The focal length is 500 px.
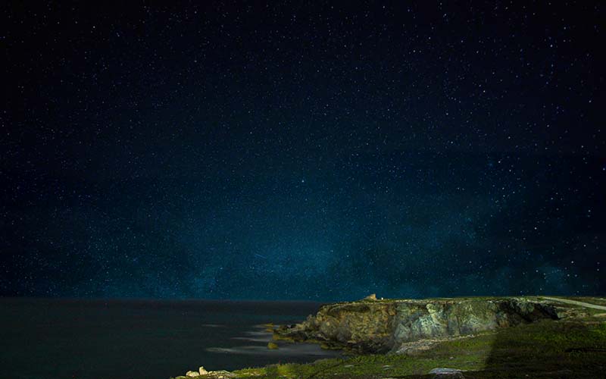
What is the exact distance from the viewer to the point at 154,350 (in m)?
53.3

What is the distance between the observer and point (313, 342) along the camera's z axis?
58.4m

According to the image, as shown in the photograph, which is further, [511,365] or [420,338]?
[420,338]

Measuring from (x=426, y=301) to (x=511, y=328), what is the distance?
65.9 ft

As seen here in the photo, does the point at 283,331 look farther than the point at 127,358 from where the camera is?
Yes

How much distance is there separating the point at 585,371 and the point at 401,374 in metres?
6.77

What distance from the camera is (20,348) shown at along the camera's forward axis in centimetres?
5425

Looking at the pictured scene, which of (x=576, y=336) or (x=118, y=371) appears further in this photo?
(x=118, y=371)

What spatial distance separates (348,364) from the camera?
26109 mm

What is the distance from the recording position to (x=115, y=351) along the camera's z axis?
52156 millimetres

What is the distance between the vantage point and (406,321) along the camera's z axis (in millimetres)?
51062

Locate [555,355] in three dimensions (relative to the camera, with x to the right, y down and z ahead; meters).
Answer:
(11.34, 7.43, 22.36)

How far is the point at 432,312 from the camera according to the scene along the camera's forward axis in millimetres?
49938

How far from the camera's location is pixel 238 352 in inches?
1981

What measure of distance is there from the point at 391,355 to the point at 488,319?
2372 centimetres

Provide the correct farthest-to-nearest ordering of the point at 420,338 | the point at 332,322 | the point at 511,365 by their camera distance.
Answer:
1. the point at 332,322
2. the point at 420,338
3. the point at 511,365

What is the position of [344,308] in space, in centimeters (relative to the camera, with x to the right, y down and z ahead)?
(502, 1443, 6062)

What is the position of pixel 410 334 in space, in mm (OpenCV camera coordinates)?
(10509, 14222, 48844)

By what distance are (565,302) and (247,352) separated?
99.0 ft

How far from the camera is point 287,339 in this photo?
62.1 m

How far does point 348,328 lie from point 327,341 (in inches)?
113

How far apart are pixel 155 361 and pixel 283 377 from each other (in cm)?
2688

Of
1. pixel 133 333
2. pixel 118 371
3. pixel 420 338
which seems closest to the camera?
pixel 118 371
